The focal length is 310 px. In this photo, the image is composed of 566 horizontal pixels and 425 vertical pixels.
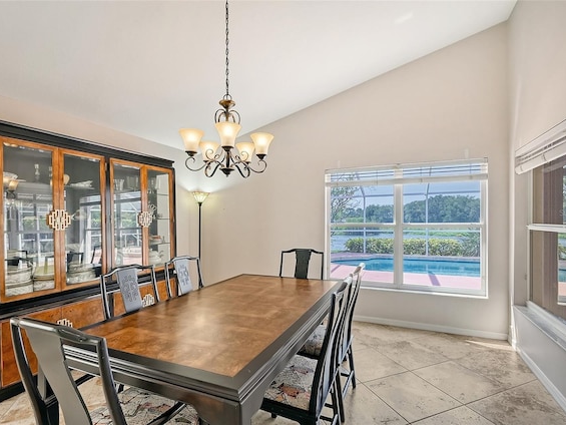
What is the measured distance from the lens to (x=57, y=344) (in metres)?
1.02

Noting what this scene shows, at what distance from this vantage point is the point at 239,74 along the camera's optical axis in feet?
10.5

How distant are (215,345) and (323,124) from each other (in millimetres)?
3533

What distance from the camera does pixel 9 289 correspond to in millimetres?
2277

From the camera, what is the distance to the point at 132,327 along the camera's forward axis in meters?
1.64

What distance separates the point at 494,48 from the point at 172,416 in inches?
178

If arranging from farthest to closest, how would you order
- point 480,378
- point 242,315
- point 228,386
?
point 480,378
point 242,315
point 228,386

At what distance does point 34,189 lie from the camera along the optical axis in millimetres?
2516

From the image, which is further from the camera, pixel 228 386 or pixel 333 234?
pixel 333 234

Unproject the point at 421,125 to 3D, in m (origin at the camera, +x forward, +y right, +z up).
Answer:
(3.81, 1.69, 1.06)

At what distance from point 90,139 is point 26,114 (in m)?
0.61

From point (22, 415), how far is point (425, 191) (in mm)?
4370

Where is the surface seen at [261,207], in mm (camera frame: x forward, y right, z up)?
(4626, -321, 67)

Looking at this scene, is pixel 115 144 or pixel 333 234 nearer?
pixel 115 144

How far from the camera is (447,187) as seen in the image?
12.5 feet

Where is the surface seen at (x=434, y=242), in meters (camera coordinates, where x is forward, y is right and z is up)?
(3.89, 1.89, -0.37)

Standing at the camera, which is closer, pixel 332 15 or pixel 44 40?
pixel 44 40

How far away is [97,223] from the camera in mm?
3024

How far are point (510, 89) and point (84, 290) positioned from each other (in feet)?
15.8

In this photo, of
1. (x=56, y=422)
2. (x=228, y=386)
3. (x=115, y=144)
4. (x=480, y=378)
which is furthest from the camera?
(x=115, y=144)

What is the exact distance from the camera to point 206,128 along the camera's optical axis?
4.13m

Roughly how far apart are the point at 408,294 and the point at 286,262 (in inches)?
65.1

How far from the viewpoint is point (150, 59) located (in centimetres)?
262
